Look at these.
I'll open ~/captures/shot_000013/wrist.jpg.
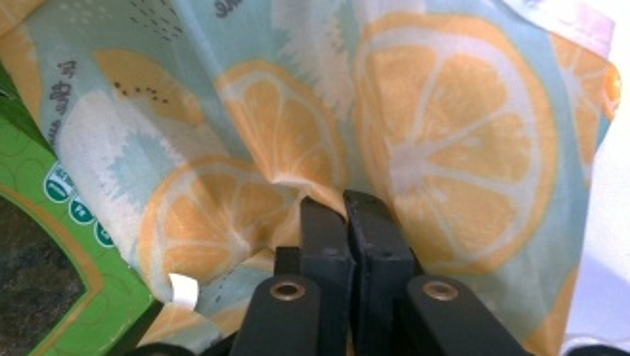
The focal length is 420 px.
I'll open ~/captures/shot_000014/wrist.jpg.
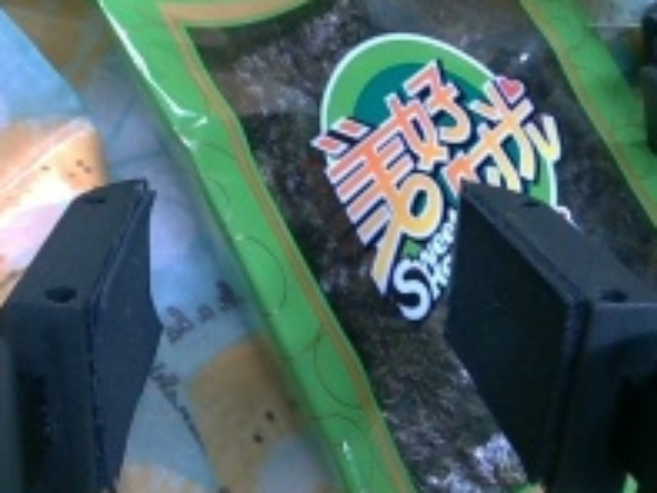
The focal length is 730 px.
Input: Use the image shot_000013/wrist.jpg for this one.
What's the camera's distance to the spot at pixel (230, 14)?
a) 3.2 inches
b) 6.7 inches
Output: a)
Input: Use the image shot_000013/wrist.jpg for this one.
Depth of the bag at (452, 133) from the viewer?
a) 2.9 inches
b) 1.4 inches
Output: a)
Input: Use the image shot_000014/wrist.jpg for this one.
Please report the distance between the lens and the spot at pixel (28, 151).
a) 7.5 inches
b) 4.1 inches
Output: b)
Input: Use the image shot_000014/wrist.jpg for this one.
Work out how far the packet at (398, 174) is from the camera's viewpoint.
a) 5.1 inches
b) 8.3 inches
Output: a)
